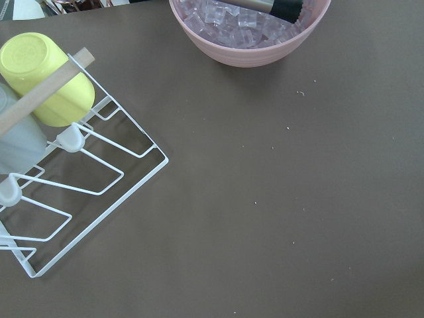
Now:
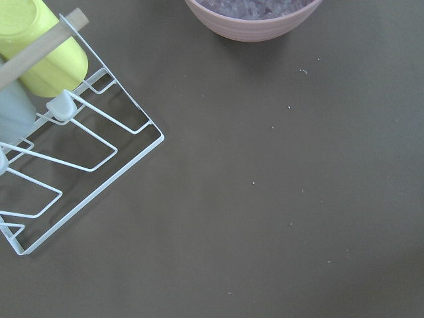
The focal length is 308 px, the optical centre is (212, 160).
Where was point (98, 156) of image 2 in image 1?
[105, 179]
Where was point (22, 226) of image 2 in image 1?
[33, 250]
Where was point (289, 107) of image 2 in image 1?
[288, 128]
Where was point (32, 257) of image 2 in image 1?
[44, 279]
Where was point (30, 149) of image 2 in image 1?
[41, 175]
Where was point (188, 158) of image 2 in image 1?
[191, 179]
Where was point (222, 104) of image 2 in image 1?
[223, 126]
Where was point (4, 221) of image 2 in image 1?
[17, 245]
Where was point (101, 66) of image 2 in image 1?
[107, 95]
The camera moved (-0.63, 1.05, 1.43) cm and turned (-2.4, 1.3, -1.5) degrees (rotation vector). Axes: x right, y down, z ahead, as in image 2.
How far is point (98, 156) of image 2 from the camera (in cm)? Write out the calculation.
Match in image 1: (105, 179)
Lens distortion: small
Corrected for the turn = (105, 179) rotated by (2.4, -1.3, 1.5) degrees = (97, 163)
Parallax in y = 163 − 156 = 7 px, too small to triangulate
Estimated depth ≈ 40.1 cm
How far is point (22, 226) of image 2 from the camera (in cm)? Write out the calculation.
Match in image 1: (33, 250)
Lens distortion: small
Corrected for the turn = (33, 250) rotated by (2.4, -1.3, 1.5) degrees = (23, 232)
Parallax in y = 232 − 226 = 6 px, too small to triangulate
Estimated depth ≈ 38.3 cm
